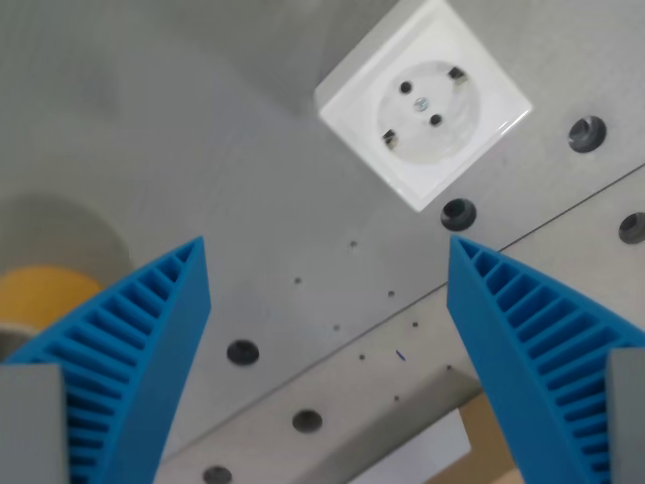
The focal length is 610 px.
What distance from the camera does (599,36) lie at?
277 millimetres

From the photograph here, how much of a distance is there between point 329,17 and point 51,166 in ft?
0.487

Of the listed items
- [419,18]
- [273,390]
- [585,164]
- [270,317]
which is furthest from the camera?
[273,390]

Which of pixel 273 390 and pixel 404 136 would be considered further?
pixel 273 390

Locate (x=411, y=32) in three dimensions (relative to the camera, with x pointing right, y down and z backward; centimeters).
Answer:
(3.2, -8.0, -22.7)

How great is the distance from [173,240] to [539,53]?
197mm

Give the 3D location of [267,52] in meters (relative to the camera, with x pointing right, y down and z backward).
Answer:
(-0.026, -0.088, -0.274)

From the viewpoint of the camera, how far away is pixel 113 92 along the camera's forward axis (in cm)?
28.0

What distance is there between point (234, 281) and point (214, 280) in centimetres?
1.1

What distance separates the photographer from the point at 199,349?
1.123 feet

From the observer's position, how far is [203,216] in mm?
307

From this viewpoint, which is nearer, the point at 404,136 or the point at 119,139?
the point at 404,136

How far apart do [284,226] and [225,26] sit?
0.099 metres

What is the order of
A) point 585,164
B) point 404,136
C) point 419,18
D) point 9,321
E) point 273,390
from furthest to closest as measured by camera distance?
point 273,390 > point 585,164 > point 9,321 > point 404,136 > point 419,18

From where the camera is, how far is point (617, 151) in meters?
0.301

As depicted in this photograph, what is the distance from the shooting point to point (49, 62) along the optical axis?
0.273m

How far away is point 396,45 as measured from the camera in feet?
0.750

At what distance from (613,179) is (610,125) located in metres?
0.028

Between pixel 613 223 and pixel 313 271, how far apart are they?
6.19 inches

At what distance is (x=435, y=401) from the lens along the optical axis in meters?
0.363

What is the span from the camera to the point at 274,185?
0.989ft

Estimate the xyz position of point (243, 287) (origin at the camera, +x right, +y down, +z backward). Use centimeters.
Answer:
(-4.4, 2.1, -32.6)

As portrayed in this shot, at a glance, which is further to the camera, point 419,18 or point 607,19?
point 607,19
